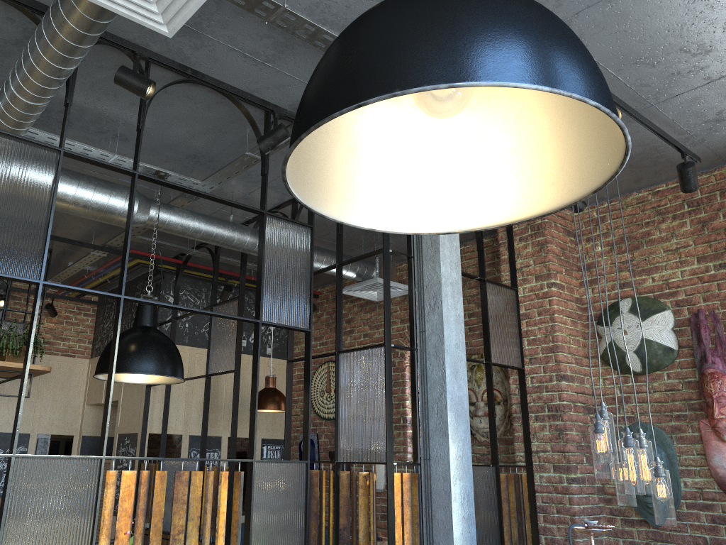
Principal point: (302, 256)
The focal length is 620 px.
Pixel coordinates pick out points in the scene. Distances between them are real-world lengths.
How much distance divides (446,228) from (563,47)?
1.57 feet

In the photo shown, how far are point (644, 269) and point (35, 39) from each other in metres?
4.01

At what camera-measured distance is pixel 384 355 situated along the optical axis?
364 cm

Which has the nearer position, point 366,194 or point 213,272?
point 366,194

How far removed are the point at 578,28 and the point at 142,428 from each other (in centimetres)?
495

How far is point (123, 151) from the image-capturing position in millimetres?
4087

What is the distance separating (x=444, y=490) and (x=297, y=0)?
263 centimetres

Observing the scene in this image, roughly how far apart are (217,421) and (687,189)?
4.74 meters

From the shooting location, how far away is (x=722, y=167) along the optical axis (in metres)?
4.07

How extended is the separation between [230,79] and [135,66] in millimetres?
626

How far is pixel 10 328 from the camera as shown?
532 cm

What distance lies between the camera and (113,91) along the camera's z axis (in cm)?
342

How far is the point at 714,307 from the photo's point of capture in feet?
12.9

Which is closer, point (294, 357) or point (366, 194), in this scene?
point (366, 194)

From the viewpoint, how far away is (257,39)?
297 centimetres

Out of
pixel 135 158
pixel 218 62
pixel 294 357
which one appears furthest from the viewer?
pixel 294 357

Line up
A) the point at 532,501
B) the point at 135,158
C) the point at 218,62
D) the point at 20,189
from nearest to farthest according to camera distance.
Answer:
the point at 20,189
the point at 135,158
the point at 218,62
the point at 532,501

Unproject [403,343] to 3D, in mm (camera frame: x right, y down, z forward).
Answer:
(948, 825, 5947)

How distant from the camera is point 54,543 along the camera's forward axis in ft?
7.66

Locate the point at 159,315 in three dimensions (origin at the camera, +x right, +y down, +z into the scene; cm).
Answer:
(-147, 60, 636)

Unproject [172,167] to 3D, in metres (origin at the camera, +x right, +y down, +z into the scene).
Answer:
(-0.90, -0.61, 4.29)

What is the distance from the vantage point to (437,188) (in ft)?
4.12
